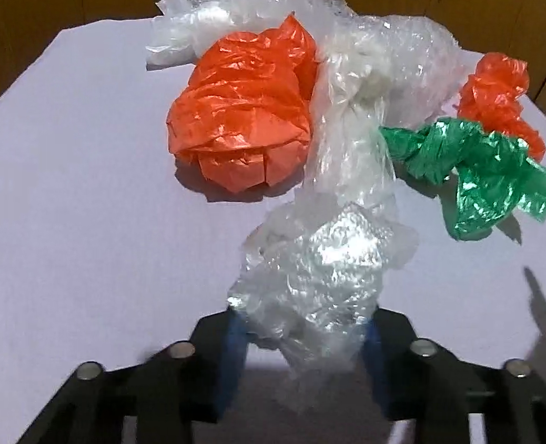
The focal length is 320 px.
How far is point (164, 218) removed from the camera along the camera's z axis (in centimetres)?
14.2

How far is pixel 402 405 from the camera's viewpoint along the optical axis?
0.062 metres

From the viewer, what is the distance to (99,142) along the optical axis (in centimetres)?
16.9

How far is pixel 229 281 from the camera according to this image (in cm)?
12.6

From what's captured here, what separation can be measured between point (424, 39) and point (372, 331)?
0.604 feet

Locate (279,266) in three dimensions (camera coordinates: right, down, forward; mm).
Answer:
(2, 13, 96)

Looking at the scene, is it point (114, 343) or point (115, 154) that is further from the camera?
point (115, 154)

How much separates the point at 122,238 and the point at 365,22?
191mm

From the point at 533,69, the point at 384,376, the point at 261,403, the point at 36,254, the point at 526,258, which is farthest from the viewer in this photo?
the point at 533,69

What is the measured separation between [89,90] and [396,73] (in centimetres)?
21.5

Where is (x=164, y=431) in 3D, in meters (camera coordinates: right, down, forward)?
(-0.023, 0.042, 0.053)

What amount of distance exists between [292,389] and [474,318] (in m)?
0.088

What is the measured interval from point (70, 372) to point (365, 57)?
192mm

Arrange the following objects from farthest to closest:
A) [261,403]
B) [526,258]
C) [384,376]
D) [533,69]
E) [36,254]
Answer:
[533,69], [526,258], [36,254], [261,403], [384,376]

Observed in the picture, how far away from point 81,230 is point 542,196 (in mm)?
231

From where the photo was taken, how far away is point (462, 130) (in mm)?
137

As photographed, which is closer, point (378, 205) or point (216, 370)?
point (216, 370)

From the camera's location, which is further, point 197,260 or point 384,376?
point 197,260

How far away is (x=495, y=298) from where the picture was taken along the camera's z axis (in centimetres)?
12.9

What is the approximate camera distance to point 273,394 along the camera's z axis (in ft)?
0.330

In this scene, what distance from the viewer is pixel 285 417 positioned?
96mm

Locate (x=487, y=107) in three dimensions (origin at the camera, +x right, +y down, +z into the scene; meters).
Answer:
(0.153, -0.082, 0.184)

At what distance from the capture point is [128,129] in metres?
0.178
